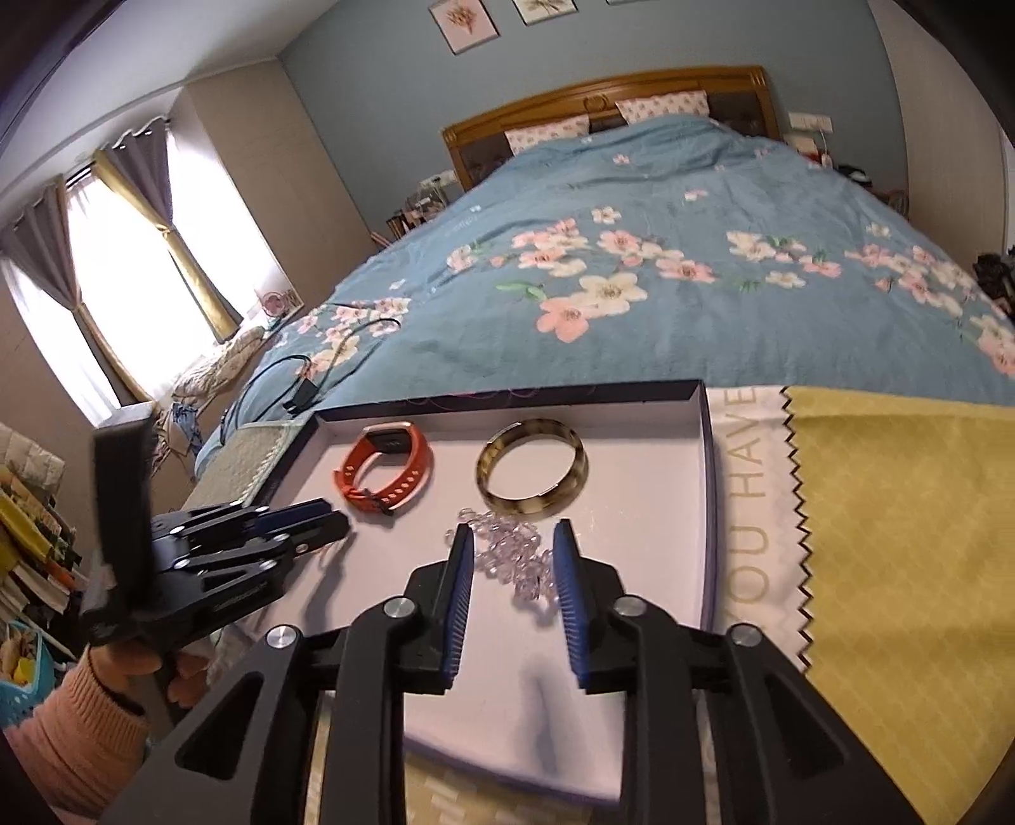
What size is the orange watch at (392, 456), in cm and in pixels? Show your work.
Physical span ≈ 6.4 cm
Edge pixels: (356, 507), (415, 425)
Span in pixels = √((415 - 356)² + (507 - 425)²) = 101 px
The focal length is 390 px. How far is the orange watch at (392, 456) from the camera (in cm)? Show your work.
Distance = focal length × physical span / span in pixels = 390 × 6.4 / 101 = 24.7 cm
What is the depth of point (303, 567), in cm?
22.6
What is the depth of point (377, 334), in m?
0.763
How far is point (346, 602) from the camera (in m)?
0.196
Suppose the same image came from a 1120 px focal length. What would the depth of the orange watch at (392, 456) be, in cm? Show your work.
Distance = focal length × physical span / span in pixels = 1120 × 6.4 / 101 = 71.0 cm
